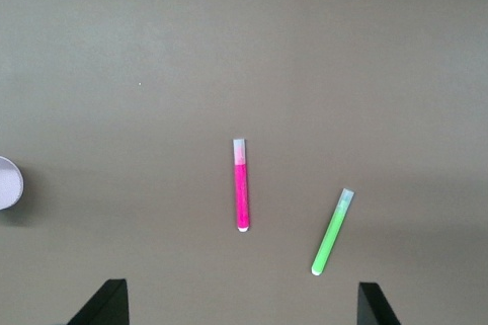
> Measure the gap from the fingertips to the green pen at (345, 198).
40.0 cm
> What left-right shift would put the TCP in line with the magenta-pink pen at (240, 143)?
left by 3.1 cm
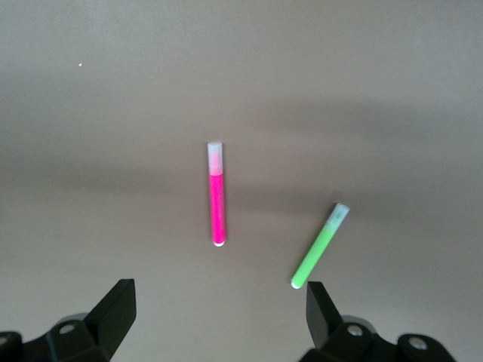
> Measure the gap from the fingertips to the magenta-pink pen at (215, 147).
18.8 cm
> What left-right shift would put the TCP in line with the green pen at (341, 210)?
right by 13.0 cm
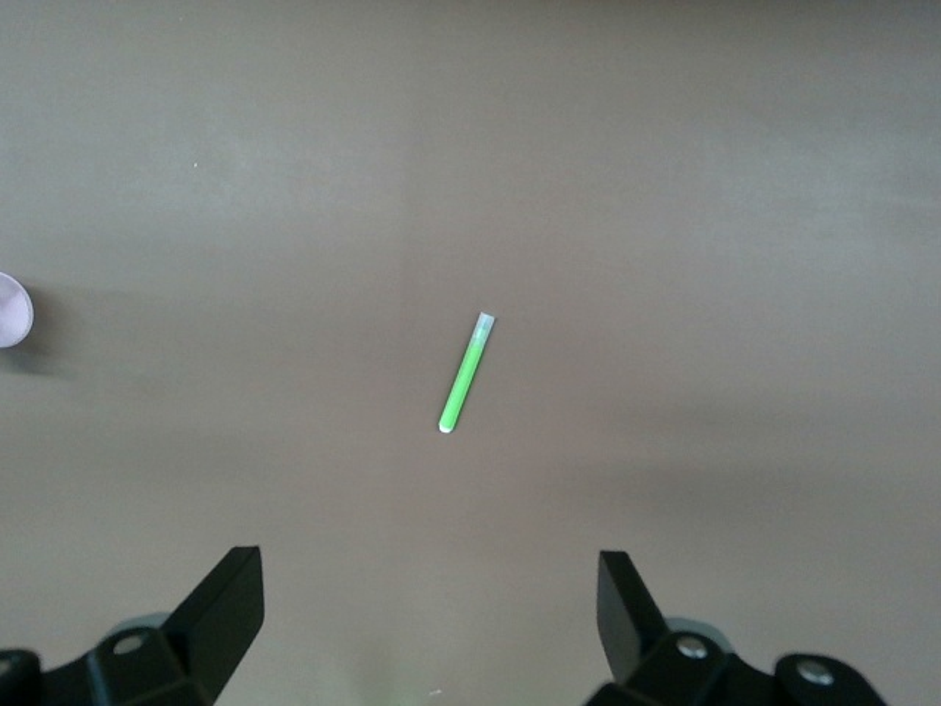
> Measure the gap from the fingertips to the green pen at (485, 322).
43.2 cm
